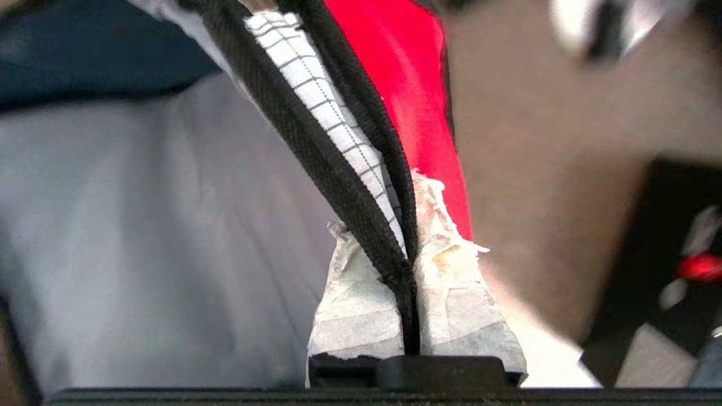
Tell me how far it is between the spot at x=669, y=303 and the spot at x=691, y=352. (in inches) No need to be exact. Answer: Somewhere around 2 inches.
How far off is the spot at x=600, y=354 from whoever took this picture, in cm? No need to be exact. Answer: 49 centimeters or so.
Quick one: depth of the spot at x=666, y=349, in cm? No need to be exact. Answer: Its depth is about 40 centimeters.
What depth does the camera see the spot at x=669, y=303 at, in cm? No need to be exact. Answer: I'd say 40 centimeters.
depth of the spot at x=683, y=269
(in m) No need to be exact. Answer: It's 0.39 meters away.
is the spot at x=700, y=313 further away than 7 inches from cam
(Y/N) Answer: Y
